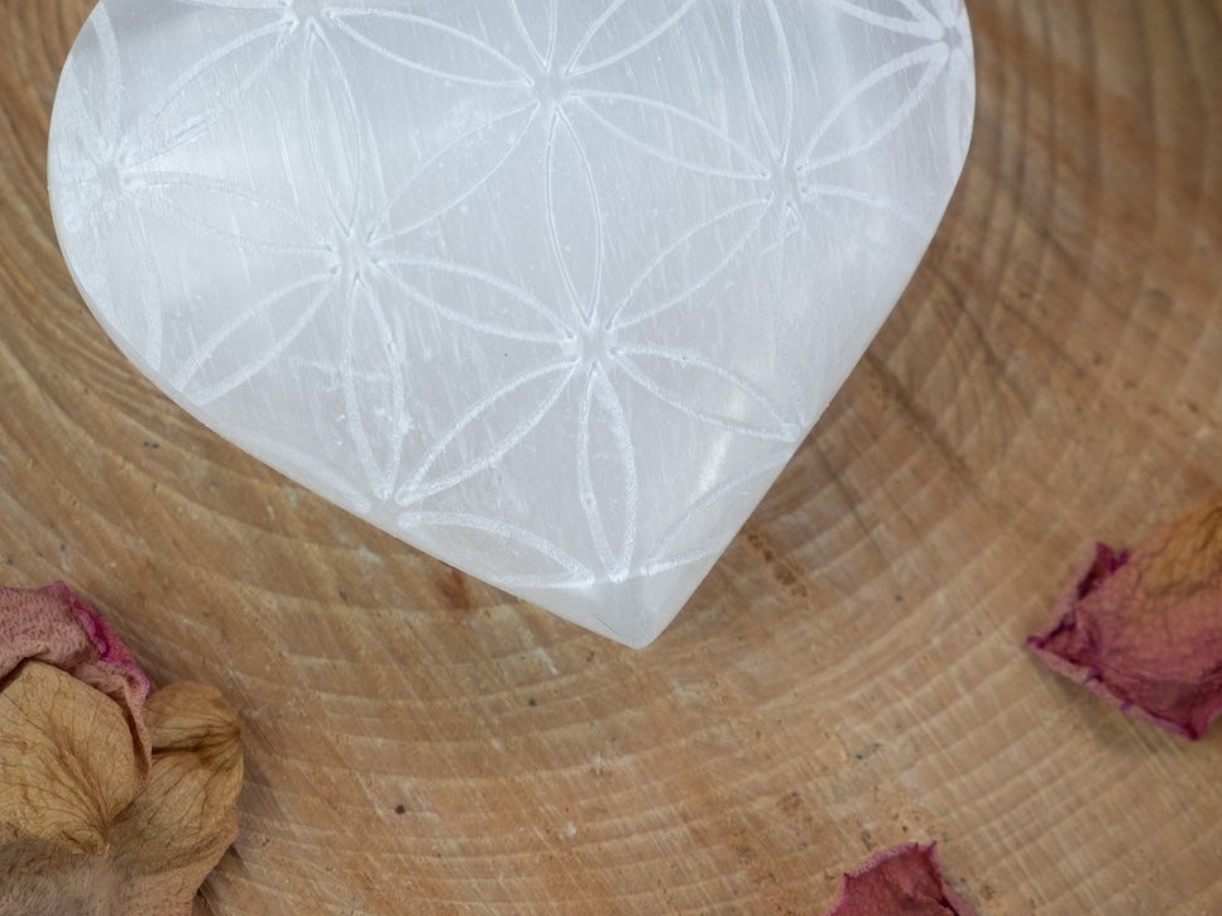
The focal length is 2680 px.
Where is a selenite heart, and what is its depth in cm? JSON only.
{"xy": [528, 183], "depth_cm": 21.7}
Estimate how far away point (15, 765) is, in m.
0.216
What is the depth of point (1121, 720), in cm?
22.6
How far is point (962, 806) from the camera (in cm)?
22.5
